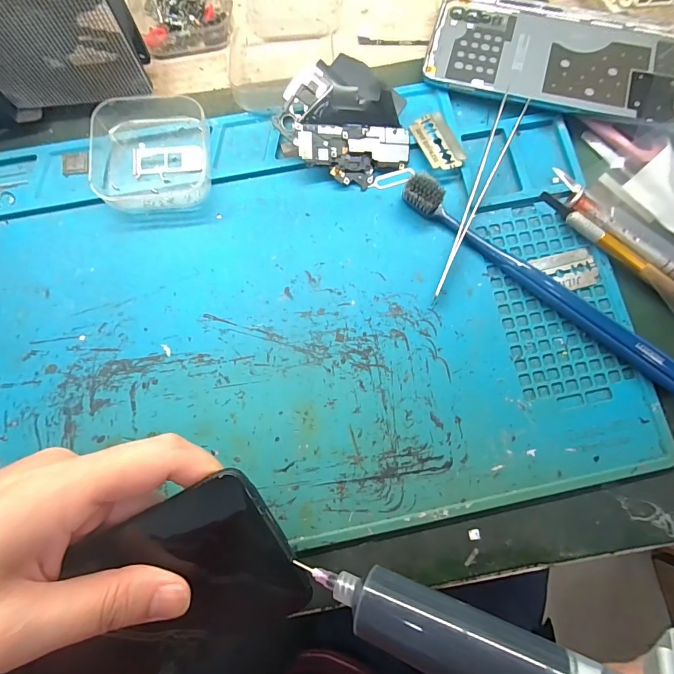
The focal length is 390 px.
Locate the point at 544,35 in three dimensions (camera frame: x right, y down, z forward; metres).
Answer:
(0.130, -0.188, 0.244)

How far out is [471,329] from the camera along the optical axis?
21.5 cm

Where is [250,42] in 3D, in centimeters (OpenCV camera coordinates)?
(-5.5, -18.8, 25.2)

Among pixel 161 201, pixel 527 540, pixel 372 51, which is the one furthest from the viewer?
pixel 372 51

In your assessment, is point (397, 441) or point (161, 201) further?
point (161, 201)

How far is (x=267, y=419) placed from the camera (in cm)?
20.6

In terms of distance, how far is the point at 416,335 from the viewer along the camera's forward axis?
0.214m

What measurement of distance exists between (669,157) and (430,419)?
7.88 inches

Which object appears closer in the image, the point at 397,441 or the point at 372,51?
the point at 397,441

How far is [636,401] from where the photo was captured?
0.205 meters

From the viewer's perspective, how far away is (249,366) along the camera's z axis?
0.211 m

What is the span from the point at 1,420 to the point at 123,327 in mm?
77

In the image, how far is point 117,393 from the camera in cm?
20.9

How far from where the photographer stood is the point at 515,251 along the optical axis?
224 mm

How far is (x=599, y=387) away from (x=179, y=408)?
225 millimetres

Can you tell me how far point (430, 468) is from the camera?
0.655ft

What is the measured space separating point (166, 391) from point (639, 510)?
0.830 feet

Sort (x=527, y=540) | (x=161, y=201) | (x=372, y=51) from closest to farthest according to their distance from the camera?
(x=527, y=540) < (x=161, y=201) < (x=372, y=51)

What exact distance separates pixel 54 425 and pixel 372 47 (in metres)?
0.295

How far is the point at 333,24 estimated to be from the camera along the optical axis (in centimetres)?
25.7

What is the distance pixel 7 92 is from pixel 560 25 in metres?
0.330

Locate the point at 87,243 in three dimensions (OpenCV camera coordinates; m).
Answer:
(-0.143, -0.053, 0.225)

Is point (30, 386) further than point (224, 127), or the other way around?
point (224, 127)
